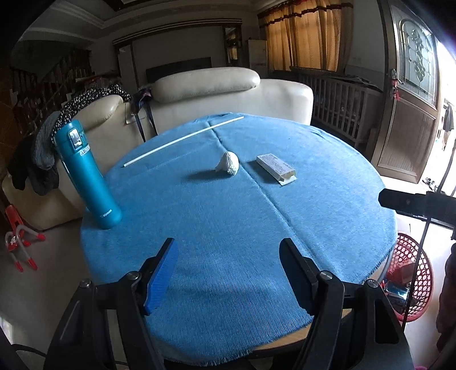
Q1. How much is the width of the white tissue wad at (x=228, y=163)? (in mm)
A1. Roughly 45 mm

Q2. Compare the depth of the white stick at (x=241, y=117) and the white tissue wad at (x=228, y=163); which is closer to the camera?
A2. The white tissue wad

